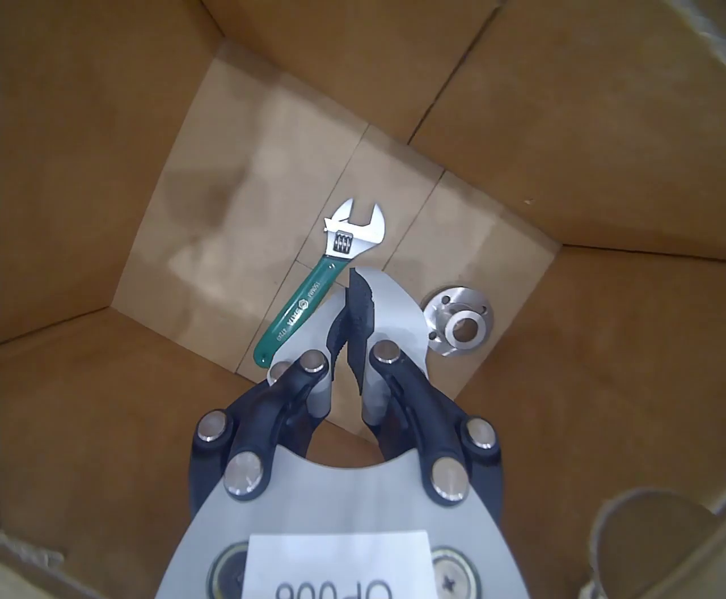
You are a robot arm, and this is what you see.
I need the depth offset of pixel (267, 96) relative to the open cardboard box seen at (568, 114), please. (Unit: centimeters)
~10 cm
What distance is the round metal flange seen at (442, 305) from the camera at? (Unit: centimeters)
~20 cm
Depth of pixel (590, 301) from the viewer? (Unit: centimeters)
~14 cm
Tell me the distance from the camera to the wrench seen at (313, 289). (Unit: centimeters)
~20 cm
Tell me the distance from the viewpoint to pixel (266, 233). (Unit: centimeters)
~20 cm
